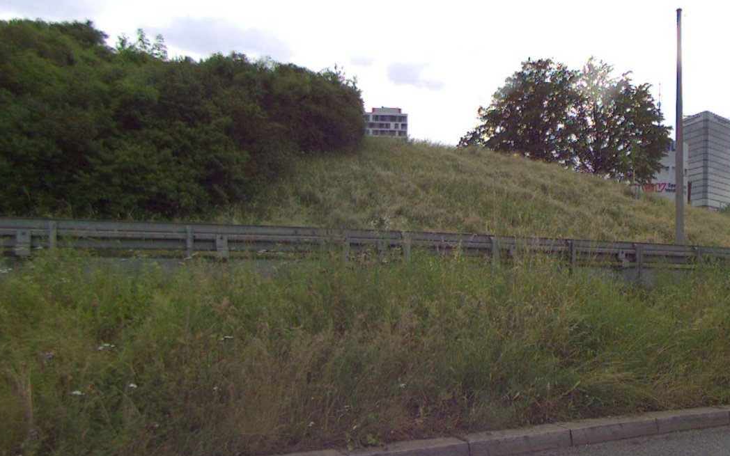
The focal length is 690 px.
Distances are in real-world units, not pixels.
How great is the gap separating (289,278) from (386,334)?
3.81 ft

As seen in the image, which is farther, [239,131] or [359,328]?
[239,131]

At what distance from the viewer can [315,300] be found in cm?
692

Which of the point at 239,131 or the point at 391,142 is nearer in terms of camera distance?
the point at 239,131

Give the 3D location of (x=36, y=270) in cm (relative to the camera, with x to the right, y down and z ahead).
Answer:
(-308, 40, 685)

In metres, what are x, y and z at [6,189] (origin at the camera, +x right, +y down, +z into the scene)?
(-10.29, -1.03, 21.27)

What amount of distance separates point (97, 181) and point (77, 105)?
8.10ft

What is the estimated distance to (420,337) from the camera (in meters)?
6.39

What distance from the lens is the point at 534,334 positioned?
7.01 m

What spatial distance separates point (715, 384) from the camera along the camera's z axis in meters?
6.84

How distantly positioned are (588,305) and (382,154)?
89.0 ft

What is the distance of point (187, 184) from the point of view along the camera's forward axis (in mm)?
23527

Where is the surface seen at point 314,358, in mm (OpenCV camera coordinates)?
(-432, 1103, 6033)

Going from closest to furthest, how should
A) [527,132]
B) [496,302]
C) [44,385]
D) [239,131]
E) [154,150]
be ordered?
[44,385]
[496,302]
[154,150]
[239,131]
[527,132]

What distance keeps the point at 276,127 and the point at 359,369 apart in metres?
21.7

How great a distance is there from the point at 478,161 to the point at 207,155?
17851 millimetres

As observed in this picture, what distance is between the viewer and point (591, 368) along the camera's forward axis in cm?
656

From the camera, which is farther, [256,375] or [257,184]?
[257,184]

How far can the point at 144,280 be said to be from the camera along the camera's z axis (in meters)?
7.22

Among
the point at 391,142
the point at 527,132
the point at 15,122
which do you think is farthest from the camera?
the point at 527,132

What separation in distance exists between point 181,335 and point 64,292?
65.9 inches

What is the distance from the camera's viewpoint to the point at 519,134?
50.2 m

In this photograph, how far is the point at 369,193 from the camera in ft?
93.2
